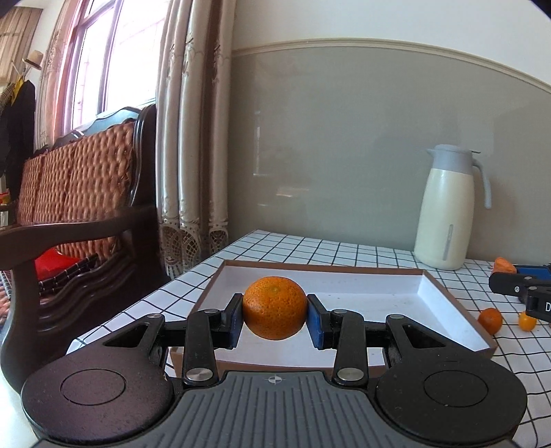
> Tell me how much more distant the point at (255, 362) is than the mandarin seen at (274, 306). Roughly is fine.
My estimate is 12cm.
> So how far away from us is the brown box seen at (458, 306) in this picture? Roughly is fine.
That's 27cm.
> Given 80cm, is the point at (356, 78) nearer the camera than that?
yes
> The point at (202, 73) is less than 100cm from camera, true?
yes
